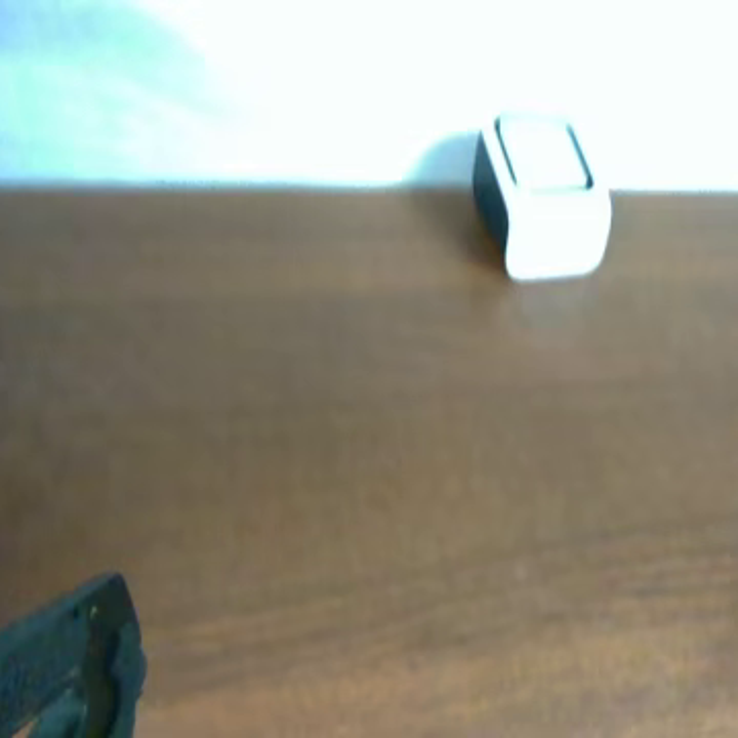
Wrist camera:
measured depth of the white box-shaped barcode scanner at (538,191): 0.521 m.
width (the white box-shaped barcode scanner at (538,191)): 0.116 m.
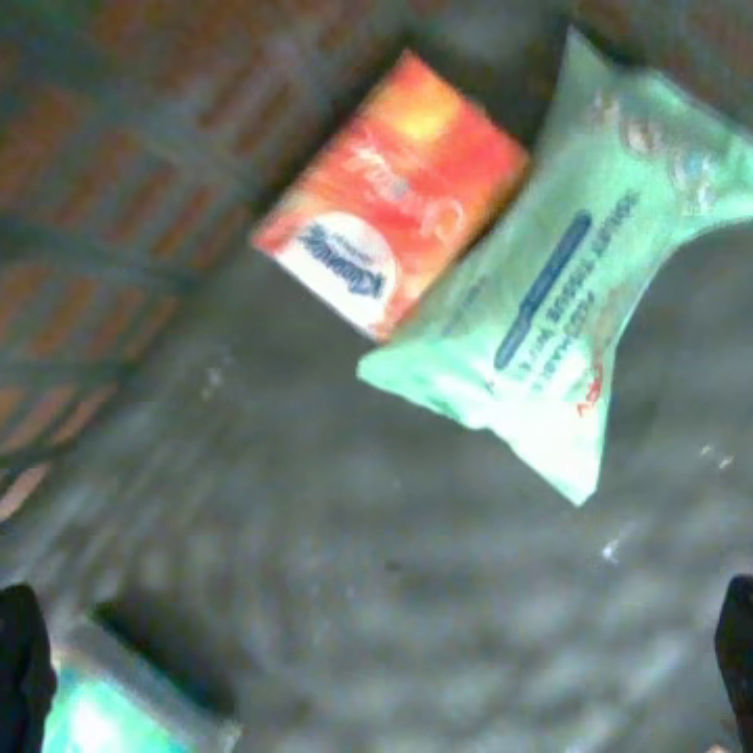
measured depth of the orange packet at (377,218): 0.213 m.
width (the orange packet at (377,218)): 0.053 m.
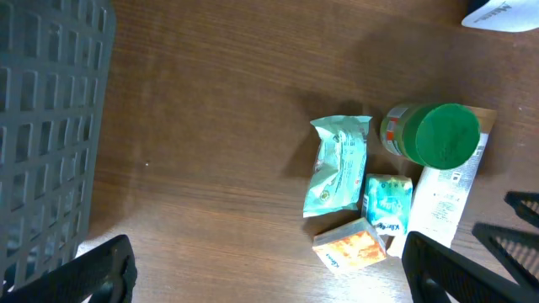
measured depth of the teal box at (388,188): 0.330 m.
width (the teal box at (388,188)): 0.056 m.
